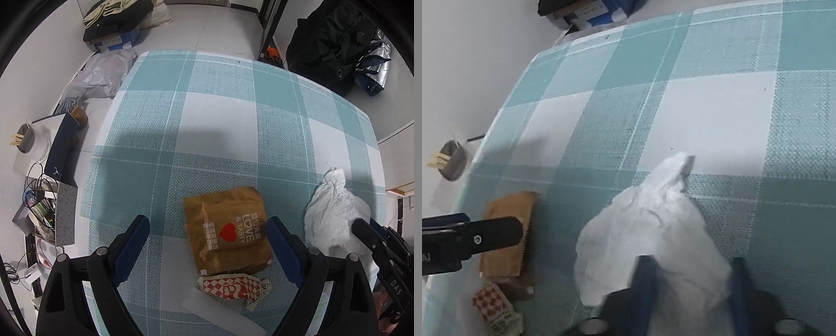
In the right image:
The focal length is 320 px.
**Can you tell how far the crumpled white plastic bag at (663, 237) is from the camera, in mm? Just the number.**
144

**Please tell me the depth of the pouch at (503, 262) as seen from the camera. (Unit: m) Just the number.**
0.201

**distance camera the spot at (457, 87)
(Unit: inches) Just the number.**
39.0

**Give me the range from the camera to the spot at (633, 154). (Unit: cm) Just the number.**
19.4

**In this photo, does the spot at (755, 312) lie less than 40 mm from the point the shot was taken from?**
nope

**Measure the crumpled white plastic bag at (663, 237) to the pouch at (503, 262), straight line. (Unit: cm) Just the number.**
12.4

